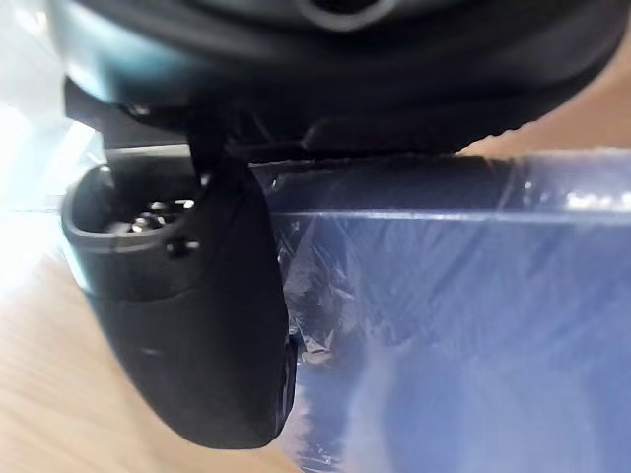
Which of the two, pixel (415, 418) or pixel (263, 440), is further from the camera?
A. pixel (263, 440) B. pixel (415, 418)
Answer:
B.
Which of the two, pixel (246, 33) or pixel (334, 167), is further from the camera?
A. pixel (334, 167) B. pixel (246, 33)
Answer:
A.
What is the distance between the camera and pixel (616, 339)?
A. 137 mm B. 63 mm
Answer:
B.
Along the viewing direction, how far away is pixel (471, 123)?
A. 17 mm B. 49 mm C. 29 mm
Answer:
B.
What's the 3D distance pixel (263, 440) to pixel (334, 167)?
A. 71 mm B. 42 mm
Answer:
A.
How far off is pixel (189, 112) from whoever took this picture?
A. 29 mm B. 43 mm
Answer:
B.
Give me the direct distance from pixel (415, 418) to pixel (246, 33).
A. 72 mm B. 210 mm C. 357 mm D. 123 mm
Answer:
D.
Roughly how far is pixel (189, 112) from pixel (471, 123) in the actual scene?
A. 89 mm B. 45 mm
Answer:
B.
